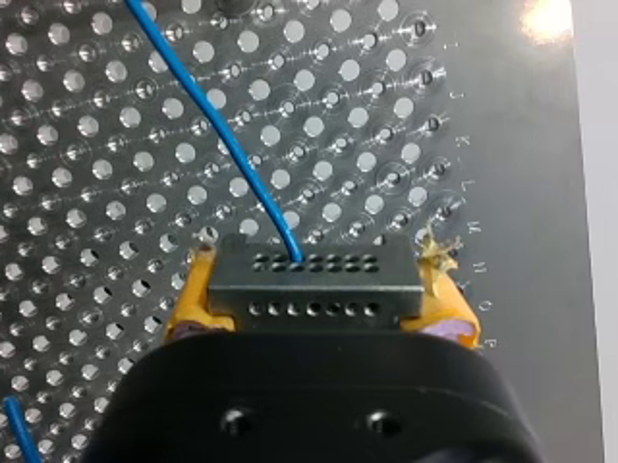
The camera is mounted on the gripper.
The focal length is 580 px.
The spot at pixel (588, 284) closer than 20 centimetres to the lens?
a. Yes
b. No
b

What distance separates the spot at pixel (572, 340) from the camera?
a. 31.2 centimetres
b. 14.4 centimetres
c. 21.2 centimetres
a

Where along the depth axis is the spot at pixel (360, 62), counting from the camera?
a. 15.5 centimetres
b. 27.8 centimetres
b

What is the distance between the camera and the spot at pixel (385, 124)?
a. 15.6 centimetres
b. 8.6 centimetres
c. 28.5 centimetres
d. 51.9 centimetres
c

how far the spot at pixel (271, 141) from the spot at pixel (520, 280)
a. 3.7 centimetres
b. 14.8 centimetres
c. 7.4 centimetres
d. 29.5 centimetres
b

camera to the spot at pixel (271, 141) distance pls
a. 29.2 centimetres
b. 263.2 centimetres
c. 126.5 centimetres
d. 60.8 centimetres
a

